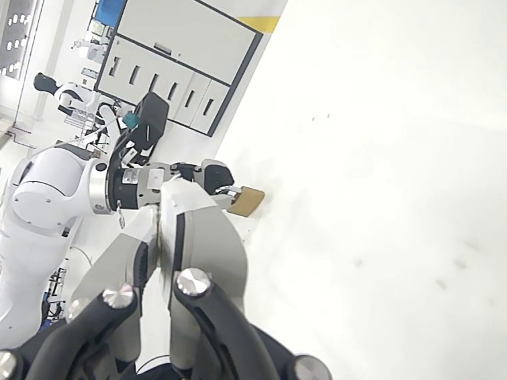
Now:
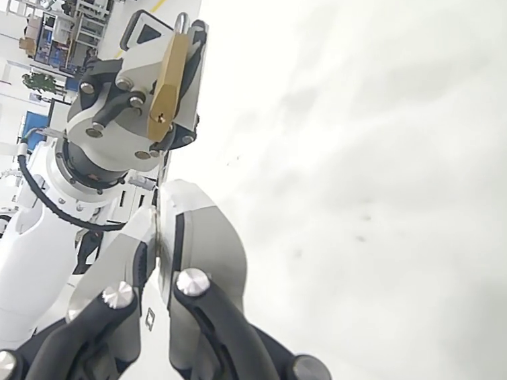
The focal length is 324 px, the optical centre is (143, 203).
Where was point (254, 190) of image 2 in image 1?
[337, 162]
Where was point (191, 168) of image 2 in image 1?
[273, 104]
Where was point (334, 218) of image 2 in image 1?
[419, 240]
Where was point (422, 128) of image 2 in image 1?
out of view
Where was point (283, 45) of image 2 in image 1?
out of view
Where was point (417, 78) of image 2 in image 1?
out of view
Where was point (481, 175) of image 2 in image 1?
out of view
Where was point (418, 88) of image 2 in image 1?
out of view
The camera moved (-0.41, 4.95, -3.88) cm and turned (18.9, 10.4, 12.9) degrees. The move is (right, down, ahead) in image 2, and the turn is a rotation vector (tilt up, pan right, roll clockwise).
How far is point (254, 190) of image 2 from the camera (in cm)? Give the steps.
Same point in image 1: (337, 162)
Lens distortion: small
Corrected for the turn = (337, 162) rotated by (-18.9, -10.4, -12.9) degrees = (262, 236)
Disparity in y = 236 - 190 = 46 px
Pixels from centre = 236 - 203 = 33 px
Depth = (focal length · move down - pixels from centre · move ahead) / disparity = (324 · 4.95 - 33 · (-3.88)) / 46 = (1603.8 - (-128.04)) / 46 = 1731.84 / 46 = 37.6 cm
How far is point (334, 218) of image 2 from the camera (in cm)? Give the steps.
Same point in image 1: (419, 240)
Lens distortion: too large to triangulate
Estimated depth ≈ 27.5 cm
